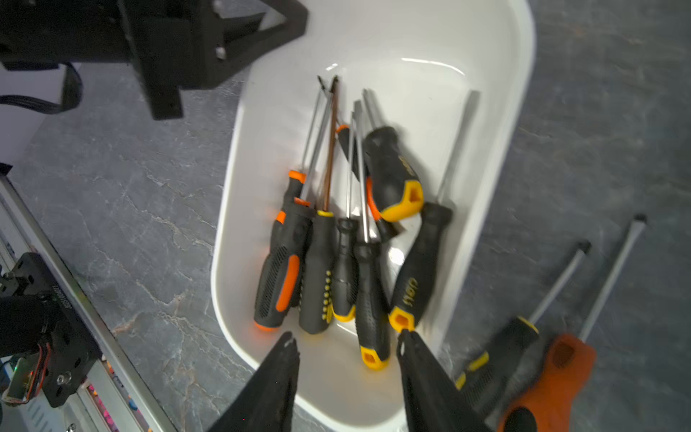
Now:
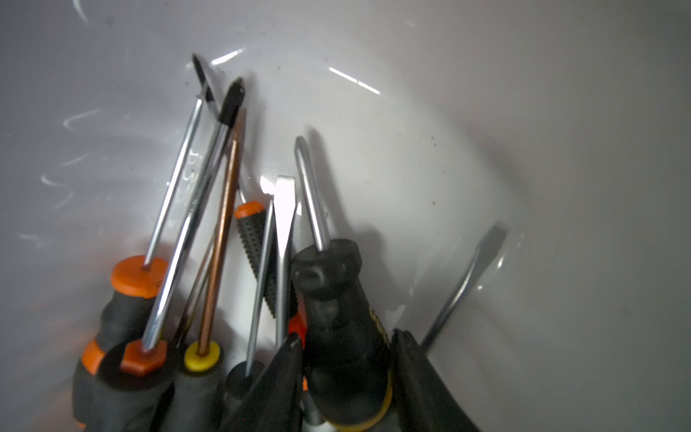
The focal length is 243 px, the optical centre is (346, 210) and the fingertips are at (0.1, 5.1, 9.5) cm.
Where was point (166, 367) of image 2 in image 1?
[310, 209]
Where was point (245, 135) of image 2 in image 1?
[338, 101]
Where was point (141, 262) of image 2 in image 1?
[295, 168]
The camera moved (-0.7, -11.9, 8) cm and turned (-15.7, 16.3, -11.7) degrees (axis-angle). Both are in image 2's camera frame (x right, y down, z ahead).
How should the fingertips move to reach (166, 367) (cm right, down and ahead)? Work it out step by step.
In image 1: (310, 209)
Lens distortion: small
With the camera's turn undone = (310, 209) rotated by (15.7, -16.3, 11.7) degrees = (239, 121)
Shift in y = 121 - 367 = -246 px
Pixels from centre = 121 - 210 = -89 px
Depth = (focal length * move down - pixels from centre * move ahead) / shift = (243 * (-11.9) - (-89) * 8) / (-246) = (-2891.7 - (-712)) / (-246) = -2179.7 / (-246) = 8.9 cm
Right of the camera ≈ -6.6 cm
Down from the camera ≈ 5.4 cm
From the fingertips = (right, down, depth) - fingertips = (-6.6, 5.4, 8.9) - (0.1, 5.1, 9.5) = (-6.7, 0.3, -0.6) cm
Between the fingers? no
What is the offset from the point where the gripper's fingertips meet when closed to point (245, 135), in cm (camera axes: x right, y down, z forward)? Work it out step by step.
In image 1: (338, 101)
Lens distortion: small, but non-square pixels can throw off triangulation
Depth by eye ≈ 9.4 cm
Right of the camera = (x - centre x) * depth / focal length = (245 - 346) * 9.4 / 243 = -3.9 cm
Down from the camera = (y - centre y) * depth / focal length = (135 - 210) * 9.4 / 243 = -2.9 cm
From the fingertips = (right, down, depth) - fingertips = (-3.9, -2.9, 9.4) - (0.1, 5.1, 9.5) = (-4.0, -8.0, -0.1) cm
Between the fingers? no
